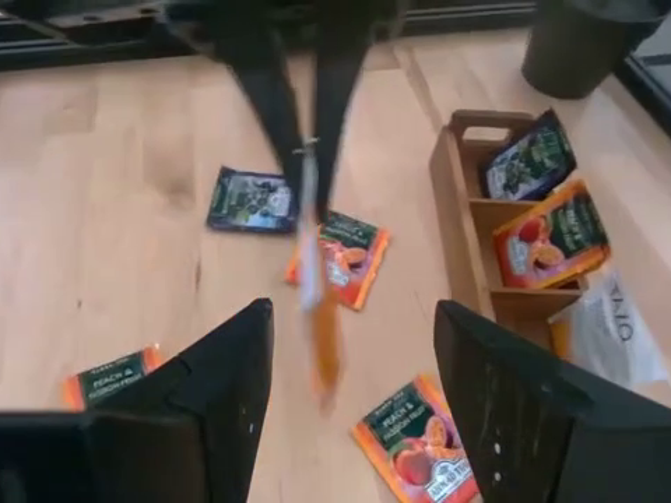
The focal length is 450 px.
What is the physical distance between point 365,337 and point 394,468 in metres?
0.089

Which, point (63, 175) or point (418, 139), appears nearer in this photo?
point (63, 175)

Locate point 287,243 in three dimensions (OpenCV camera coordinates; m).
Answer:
(-0.040, -0.006, 0.373)

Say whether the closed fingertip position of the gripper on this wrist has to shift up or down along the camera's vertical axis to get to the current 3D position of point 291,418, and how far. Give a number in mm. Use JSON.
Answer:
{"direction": "down", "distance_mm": 92}

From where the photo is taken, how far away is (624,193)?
0.431 m

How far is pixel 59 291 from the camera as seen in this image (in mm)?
334

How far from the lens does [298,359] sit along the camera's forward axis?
1.053 ft

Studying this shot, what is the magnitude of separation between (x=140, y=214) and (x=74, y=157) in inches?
3.89

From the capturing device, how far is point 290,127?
15.2 centimetres

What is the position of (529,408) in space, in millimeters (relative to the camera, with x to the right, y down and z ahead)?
(29, 24, 70)

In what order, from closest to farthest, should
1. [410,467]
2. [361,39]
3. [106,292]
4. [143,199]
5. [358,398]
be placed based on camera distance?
1. [361,39]
2. [410,467]
3. [358,398]
4. [106,292]
5. [143,199]

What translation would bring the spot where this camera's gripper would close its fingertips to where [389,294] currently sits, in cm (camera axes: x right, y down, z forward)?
(3.5, 1.5, 24.6)

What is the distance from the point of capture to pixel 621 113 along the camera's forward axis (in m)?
0.494

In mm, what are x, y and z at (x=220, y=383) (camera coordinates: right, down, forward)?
(-17, 19, 66)

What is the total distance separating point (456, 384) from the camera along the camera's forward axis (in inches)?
3.74

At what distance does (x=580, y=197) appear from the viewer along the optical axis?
32.1 centimetres

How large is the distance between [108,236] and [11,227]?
8.2 centimetres

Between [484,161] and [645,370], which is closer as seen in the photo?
[645,370]

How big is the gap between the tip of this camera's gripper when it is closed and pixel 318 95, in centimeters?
8.0

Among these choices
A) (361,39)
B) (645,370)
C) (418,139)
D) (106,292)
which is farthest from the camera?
(418,139)

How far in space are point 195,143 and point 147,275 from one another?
0.482 feet

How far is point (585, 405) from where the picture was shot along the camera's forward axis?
63mm

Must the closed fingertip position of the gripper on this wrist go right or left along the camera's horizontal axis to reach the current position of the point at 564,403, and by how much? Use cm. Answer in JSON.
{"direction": "right", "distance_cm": 2.6}

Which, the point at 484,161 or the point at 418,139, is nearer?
the point at 484,161

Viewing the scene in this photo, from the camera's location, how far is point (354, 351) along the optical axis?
12.92 inches

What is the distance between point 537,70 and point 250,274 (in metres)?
0.378

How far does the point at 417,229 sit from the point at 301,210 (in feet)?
0.795
